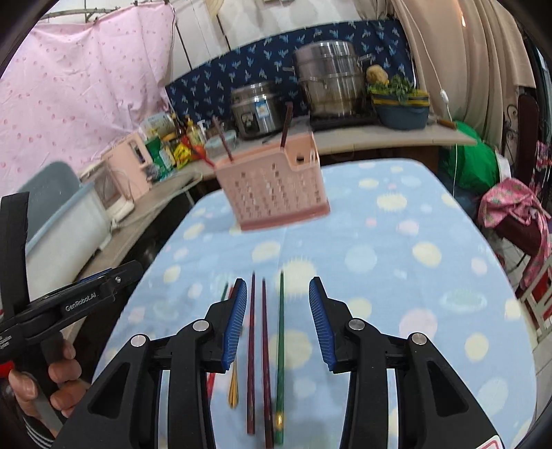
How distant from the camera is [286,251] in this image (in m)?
0.356

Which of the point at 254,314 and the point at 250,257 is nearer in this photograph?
the point at 254,314

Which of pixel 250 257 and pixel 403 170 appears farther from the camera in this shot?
pixel 403 170

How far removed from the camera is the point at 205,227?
50.7cm

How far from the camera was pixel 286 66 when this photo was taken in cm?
88.6

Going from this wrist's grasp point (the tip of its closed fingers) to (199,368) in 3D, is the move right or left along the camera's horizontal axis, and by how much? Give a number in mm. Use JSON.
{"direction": "left", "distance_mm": 27}

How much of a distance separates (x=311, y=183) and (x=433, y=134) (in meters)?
0.581

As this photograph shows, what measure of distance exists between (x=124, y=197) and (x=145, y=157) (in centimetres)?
17.6

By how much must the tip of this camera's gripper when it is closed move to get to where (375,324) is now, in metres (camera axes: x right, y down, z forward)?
(0.112, 0.070, 0.083)

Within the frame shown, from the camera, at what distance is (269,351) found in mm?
228

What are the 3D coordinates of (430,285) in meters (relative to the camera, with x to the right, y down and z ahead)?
(0.197, 0.068, 0.219)

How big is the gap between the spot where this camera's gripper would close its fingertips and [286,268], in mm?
197

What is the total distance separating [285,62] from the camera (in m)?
0.871

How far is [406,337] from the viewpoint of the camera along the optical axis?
0.184m

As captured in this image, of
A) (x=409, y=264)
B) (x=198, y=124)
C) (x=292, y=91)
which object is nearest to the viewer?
(x=409, y=264)

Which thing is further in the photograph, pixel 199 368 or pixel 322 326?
pixel 322 326

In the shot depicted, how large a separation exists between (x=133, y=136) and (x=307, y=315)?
2.745 ft

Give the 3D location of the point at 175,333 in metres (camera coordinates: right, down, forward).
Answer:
(-0.159, 0.157, 0.280)

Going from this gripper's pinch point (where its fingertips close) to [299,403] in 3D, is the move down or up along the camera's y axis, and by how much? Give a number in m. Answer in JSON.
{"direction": "down", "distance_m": 0.141}

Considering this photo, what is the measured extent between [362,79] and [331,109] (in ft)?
0.666

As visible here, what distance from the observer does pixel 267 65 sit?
891mm

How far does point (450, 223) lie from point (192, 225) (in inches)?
22.90

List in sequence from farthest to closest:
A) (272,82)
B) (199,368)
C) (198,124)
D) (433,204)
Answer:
1. (198,124)
2. (272,82)
3. (433,204)
4. (199,368)

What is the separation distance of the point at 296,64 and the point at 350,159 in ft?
1.550

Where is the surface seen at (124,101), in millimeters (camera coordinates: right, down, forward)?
(-810, -690, 747)

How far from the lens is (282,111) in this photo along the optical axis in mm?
893

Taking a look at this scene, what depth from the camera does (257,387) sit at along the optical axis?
193mm
